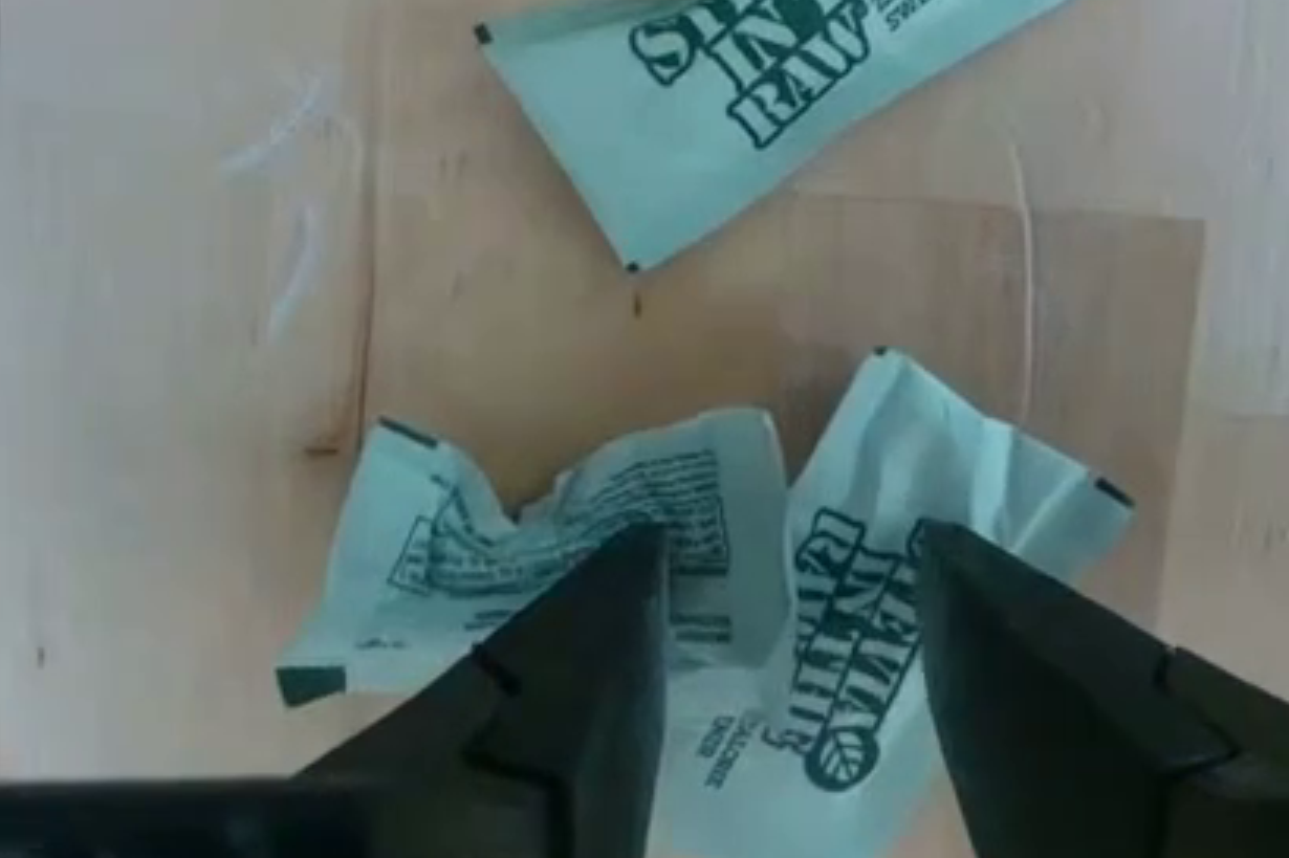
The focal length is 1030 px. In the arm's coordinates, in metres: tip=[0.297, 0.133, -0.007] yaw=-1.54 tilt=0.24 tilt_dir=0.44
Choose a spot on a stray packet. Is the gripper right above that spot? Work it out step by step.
Stray packet: pixel (796, 784)
Spot straight below the gripper: (816, 577)
Offset right in the image ≈ -0.002 m
Offset up in the image ≈ -0.021 m
Image right, in the arm's axes = (cos(yaw), sin(yaw)) = (cos(-1.54), sin(-1.54)) = (0.031, -1.000)
Image up, in the arm's axes = (-sin(yaw), cos(yaw)) = (1.000, 0.031)
Move = offset right × image right + offset up × image up = -0.002 × (0.031, -1.000) + (-0.021) × (1.000, 0.031) = (-0.021, 0.001) m
New position = tip + move = (0.297, 0.133) + (-0.021, 0.001) = (0.276, 0.134) m
Distance to move = √((-0.021)² + 0.001²) = 0.021 m
Lined up (within 0.02 m)? 0.021 ≥ 0.02, so no
